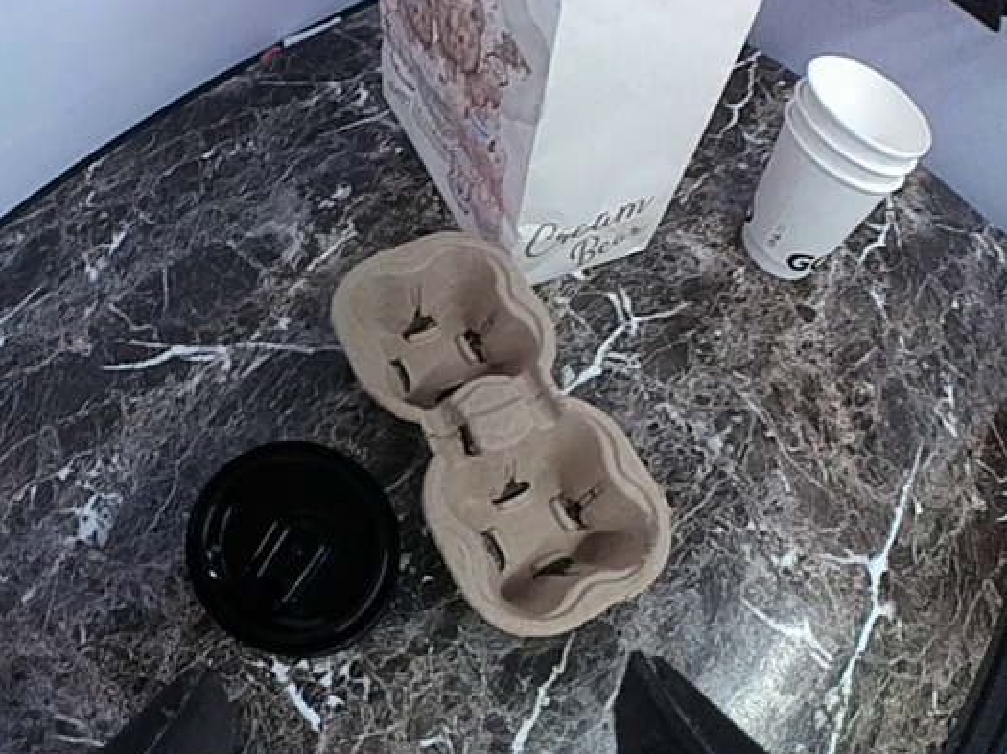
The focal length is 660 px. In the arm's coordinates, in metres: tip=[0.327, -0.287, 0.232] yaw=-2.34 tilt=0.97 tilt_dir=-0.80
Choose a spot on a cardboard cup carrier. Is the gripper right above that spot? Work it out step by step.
Cardboard cup carrier: pixel (547, 513)
Going straight down, the gripper lands at: (406, 711)
Error right in the image ≈ 0.074 m
Error up in the image ≈ 0.098 m
Image right, in the arm's axes = (cos(yaw), sin(yaw)) = (cos(-2.34), sin(-2.34)) = (-0.696, -0.718)
Image up, in the arm's axes = (-sin(yaw), cos(yaw)) = (0.718, -0.696)
Move = error right × image right + error up × image up = 0.074 × (-0.696, -0.718) + 0.098 × (0.718, -0.696) = (0.019, -0.121) m
Target = tip + move = (0.327, -0.287) + (0.019, -0.121) = (0.346, -0.408) m
Distance to move = √(0.019² + (-0.121)²) = 0.122 m
Lined up (within 0.02 m)? 0.122 ≥ 0.02, so no
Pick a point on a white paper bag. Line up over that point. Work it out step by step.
White paper bag: pixel (568, 23)
Going straight down, the gripper lands at: (406, 711)
Error right in the image ≈ 0.063 m
Error up in the image ≈ 0.228 m
Image right, in the arm's axes = (cos(yaw), sin(yaw)) = (cos(-2.34), sin(-2.34)) = (-0.696, -0.718)
Image up, in the arm's axes = (-sin(yaw), cos(yaw)) = (0.718, -0.696)
Move = error right × image right + error up × image up = 0.063 × (-0.696, -0.718) + 0.228 × (0.718, -0.696) = (0.120, -0.204) m
Target = tip + move = (0.327, -0.287) + (0.120, -0.204) = (0.447, -0.491) m
Distance to move = √(0.120² + (-0.204)²) = 0.237 m
Lined up to begin with (within 0.02 m)? 0.237 ≥ 0.02, so no
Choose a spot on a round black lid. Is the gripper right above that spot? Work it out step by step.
Round black lid: pixel (292, 530)
Going straight down, the gripper lands at: (406, 711)
Error right in the image ≈ -0.049 m
Error up in the image ≈ 0.076 m
Image right, in the arm's axes = (cos(yaw), sin(yaw)) = (cos(-2.34), sin(-2.34)) = (-0.696, -0.718)
Image up, in the arm's axes = (-sin(yaw), cos(yaw)) = (0.718, -0.696)
Move = error right × image right + error up × image up = -0.049 × (-0.696, -0.718) + 0.076 × (0.718, -0.696) = (0.089, -0.018) m
Target = tip + move = (0.327, -0.287) + (0.089, -0.018) = (0.416, -0.305) m
Distance to move = √(0.089² + (-0.018)²) = 0.091 m
Lined up (within 0.02 m)? 0.091 ≥ 0.02, so no
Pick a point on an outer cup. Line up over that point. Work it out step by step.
Outer cup: pixel (854, 137)
Going straight down, the gripper lands at: (406, 711)
Error right in the image ≈ 0.244 m
Error up in the image ≈ 0.246 m
Image right, in the arm's axes = (cos(yaw), sin(yaw)) = (cos(-2.34), sin(-2.34)) = (-0.696, -0.718)
Image up, in the arm's axes = (-sin(yaw), cos(yaw)) = (0.718, -0.696)
Move = error right × image right + error up × image up = 0.244 × (-0.696, -0.718) + 0.246 × (0.718, -0.696) = (0.007, -0.346) m
Target = tip + move = (0.327, -0.287) + (0.007, -0.346) = (0.334, -0.633) m
Distance to move = √(0.007² + (-0.346)²) = 0.346 m
Lined up to begin with (within 0.02 m)? 0.346 ≥ 0.02, so no
